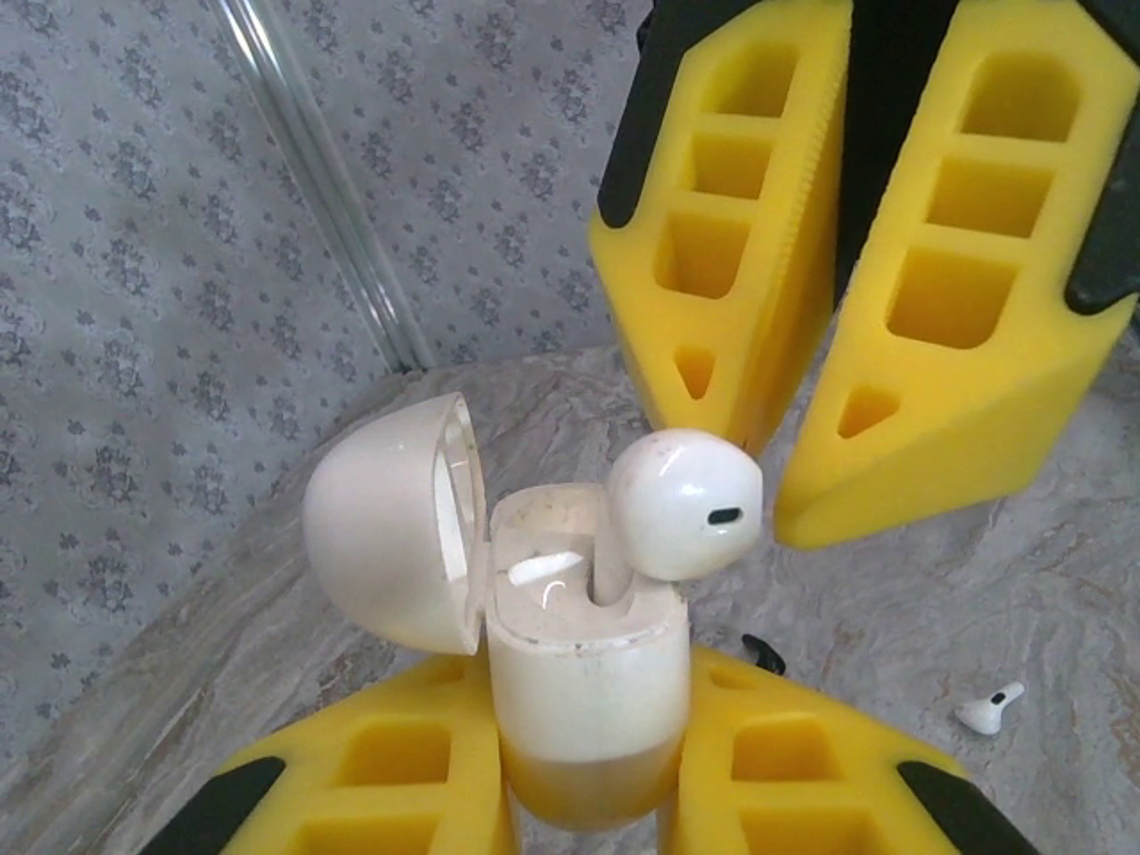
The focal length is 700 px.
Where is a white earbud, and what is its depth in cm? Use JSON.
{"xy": [686, 508], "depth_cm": 6.4}
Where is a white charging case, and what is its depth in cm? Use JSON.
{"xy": [588, 668], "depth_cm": 6.1}
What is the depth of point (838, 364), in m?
0.075
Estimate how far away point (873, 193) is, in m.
0.126
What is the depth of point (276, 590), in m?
0.530
